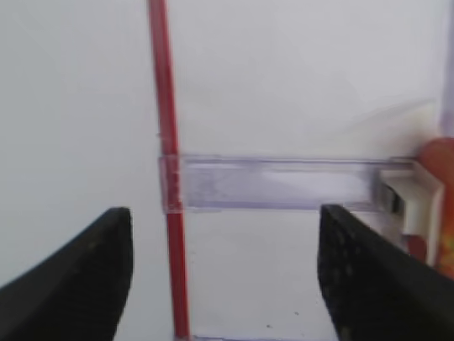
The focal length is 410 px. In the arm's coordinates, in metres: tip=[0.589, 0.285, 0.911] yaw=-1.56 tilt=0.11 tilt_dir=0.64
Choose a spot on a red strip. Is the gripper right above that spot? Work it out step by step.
Red strip: at (180, 307)
Spot straight below the gripper: (236, 124)
Gap right in the image ≈ -0.040 m
Gap up in the image ≈ -0.135 m
Image right, in the arm's axes = (cos(yaw), sin(yaw)) = (cos(-1.56), sin(-1.56)) = (0.011, -1.000)
Image up, in the arm's axes = (-sin(yaw), cos(yaw)) = (1.000, 0.011)
Move = gap right · image right + gap up · image up = -0.040 · (0.011, -1.000) + (-0.135) · (1.000, 0.011) = (-0.135, 0.039) m
Target = tip + move = (0.589, 0.285) + (-0.135, 0.039) = (0.454, 0.324) m
Length of the move = √((-0.135)² + 0.039²) = 0.141 m
Lined up (within 0.02 m)? 0.141 ≥ 0.02, so no
